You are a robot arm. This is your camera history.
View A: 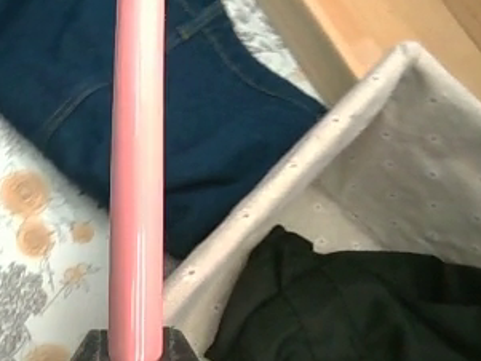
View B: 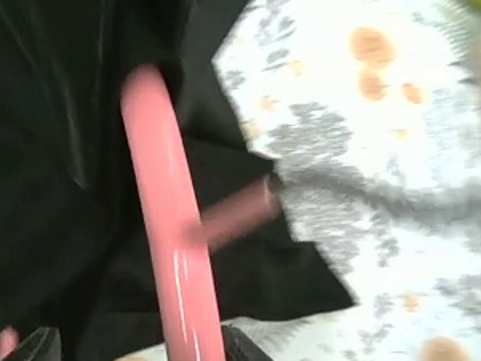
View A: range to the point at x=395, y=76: 17 inches
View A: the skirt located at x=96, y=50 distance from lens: 21 inches
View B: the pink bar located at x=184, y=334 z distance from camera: 4 inches
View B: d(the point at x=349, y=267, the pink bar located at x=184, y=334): 16 inches
